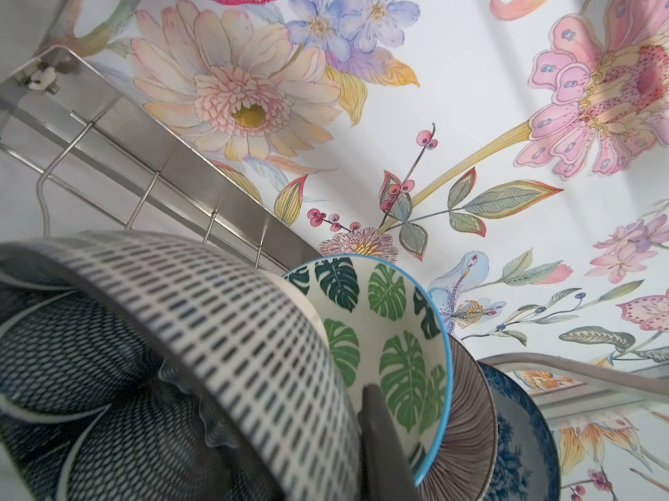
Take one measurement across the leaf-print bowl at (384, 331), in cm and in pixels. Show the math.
True span ~ 9.9 cm
Opposite edges: (340, 255), (441, 442)
Span in the image = sqrt((441 - 340)**2 + (442 - 255)**2) = 213 px
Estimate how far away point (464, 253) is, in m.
0.371
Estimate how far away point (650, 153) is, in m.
0.284
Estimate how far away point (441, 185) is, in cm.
30.7
